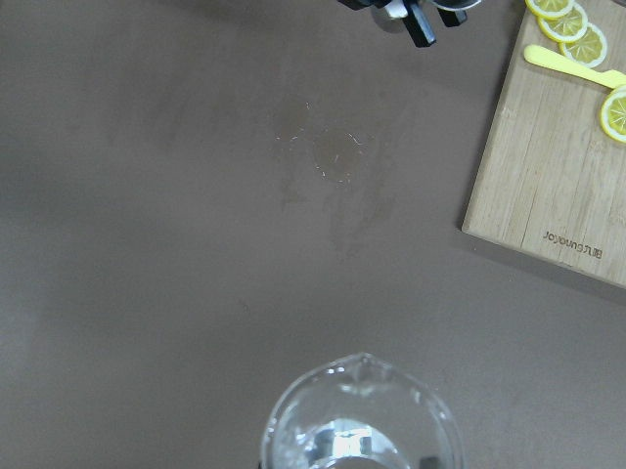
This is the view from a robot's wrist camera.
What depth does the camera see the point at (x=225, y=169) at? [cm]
It's roughly 49.1 cm from the lens.

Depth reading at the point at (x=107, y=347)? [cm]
Depth: 45.8 cm.

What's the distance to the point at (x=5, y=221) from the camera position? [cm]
46.2 cm or so.

